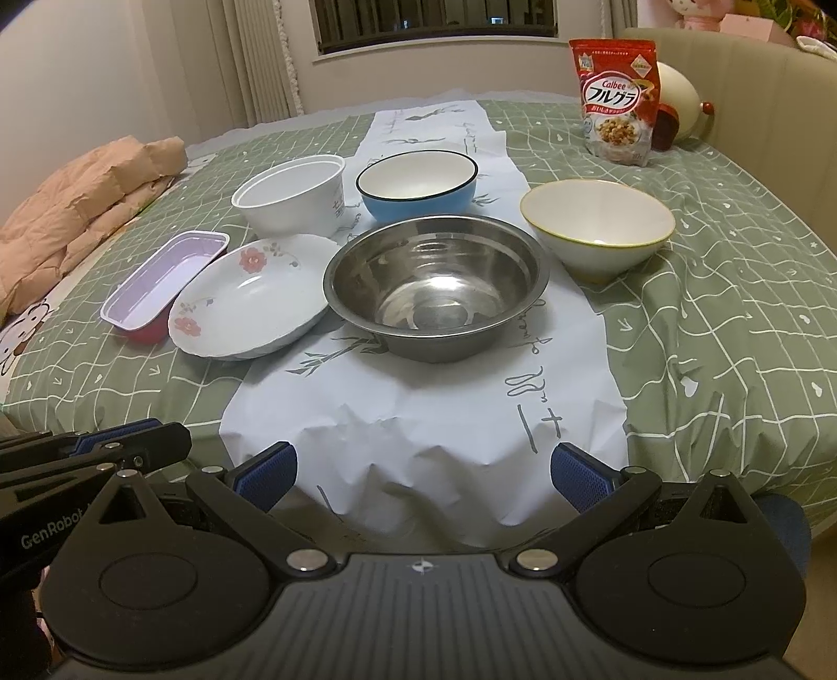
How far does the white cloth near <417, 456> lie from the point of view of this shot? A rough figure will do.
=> 23 cm
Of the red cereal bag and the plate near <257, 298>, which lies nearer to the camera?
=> the plate
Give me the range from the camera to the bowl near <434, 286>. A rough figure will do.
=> 36 cm
